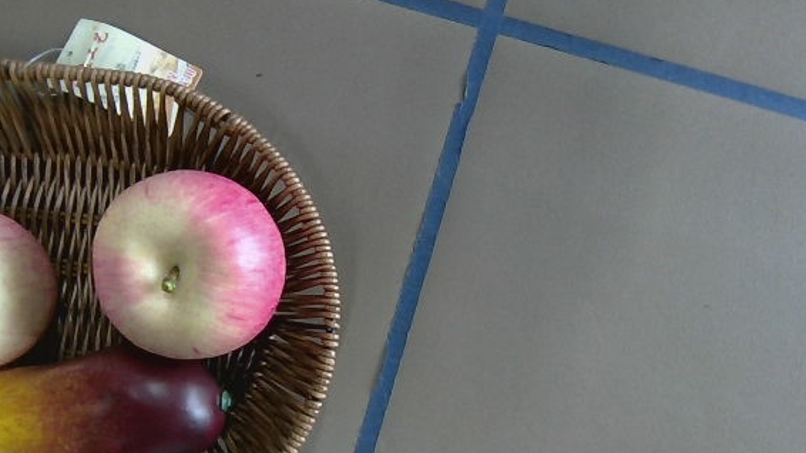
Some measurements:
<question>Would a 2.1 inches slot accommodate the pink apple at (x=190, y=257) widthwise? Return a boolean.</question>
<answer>False</answer>
